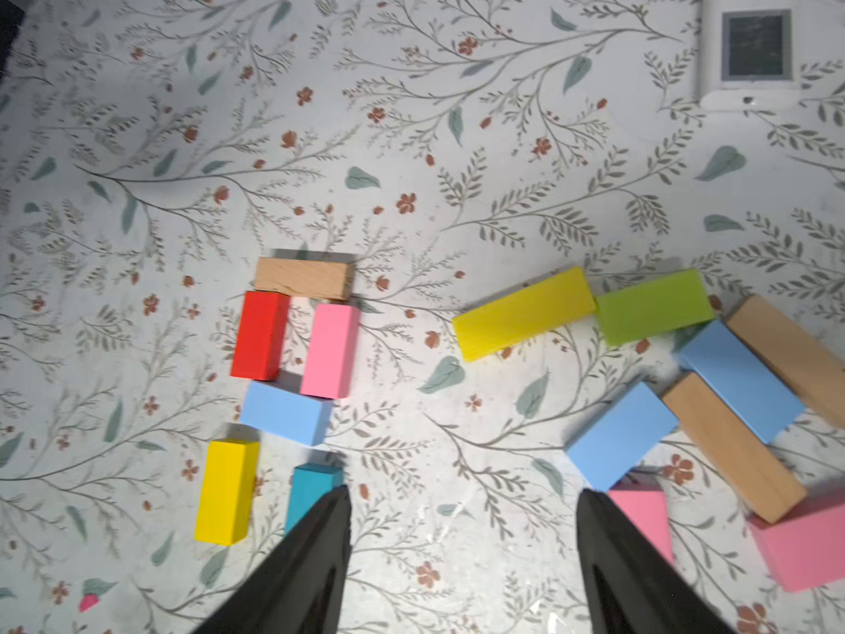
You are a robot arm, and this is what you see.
Question: Were the pink block near (x=843, y=536) moved across to the gripper's other side, would it appear left of the gripper in the image?
A) yes
B) no
Answer: A

Question: In a top-to-bottom list of what's in the photo, would the light blue block near (x=613, y=442) be placed ahead of the yellow block near (x=556, y=301)?
A) no
B) yes
Answer: A

Question: From the viewpoint of someone facing the lens, which side is the yellow block near (x=556, y=301) on when compared to the pink block near (x=843, y=536), right or left?
A) left
B) right
Answer: B

Question: If a gradient fades the image to black at its bottom edge, which of the yellow block near (x=556, y=301) or the pink block near (x=843, y=536) would be dimmed more?
A) the pink block
B) the yellow block
Answer: A

